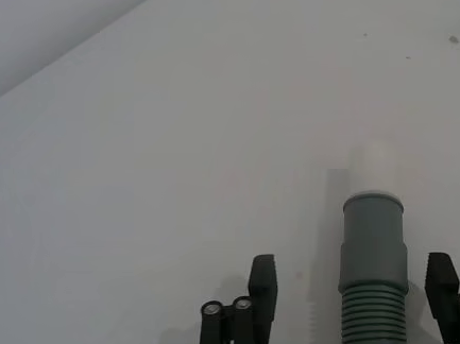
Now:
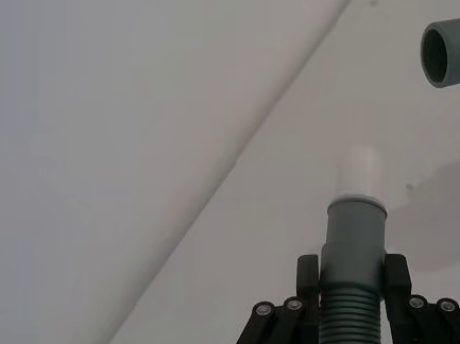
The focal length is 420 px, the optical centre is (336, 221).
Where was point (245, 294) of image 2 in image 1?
[206, 101]
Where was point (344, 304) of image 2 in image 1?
moved
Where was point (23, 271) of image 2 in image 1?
out of view
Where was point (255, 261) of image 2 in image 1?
[232, 67]
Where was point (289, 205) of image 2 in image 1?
[300, 15]
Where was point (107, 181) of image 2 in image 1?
out of view
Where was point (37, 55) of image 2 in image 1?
out of view
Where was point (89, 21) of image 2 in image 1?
out of view
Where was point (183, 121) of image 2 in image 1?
out of view
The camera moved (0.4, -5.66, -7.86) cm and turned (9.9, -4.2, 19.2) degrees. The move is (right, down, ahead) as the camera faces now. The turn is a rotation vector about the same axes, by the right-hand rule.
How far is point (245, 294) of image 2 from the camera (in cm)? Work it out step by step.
Same point in image 1: (206, 101)
Lens distortion: small
Corrected for the turn = (206, 101) rotated by (-9.9, 4.2, -19.2) degrees = (223, 219)
Disparity in y = 219 - 294 = -75 px
Pixels from centre = 219 - 221 = -2 px
Depth = (focal length × move down - pixels from centre × move ahead) / disparity = (420 × (-5.66) - (-2) × (-7.86)) / (-75) = (-2377.2 - 15.72) / (-75) = -2392.92 / (-75) = 31.9 cm
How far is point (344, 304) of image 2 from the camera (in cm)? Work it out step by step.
Same point in image 1: it moved, so can't triangulate
Depth ≈ 14.4 cm
